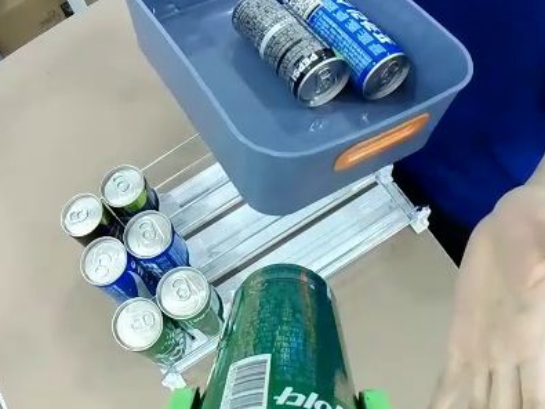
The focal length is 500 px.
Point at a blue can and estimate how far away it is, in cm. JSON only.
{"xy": [109, 268], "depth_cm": 48.1}
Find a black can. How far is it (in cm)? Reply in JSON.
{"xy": [315, 72], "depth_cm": 35.4}
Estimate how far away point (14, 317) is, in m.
0.626
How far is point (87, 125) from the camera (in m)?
0.706
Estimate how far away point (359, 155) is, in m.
0.338
